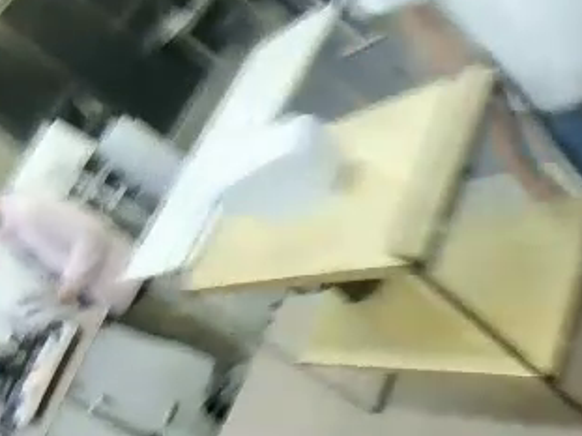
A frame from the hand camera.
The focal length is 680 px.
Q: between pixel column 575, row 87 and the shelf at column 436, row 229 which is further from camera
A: pixel column 575, row 87
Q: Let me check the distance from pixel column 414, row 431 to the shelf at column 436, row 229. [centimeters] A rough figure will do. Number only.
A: 46
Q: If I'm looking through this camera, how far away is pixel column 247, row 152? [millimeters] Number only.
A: 641
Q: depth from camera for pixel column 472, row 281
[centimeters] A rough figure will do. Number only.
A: 67
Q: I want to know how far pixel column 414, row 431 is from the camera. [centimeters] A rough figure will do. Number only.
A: 83
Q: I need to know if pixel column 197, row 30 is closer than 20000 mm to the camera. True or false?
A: true
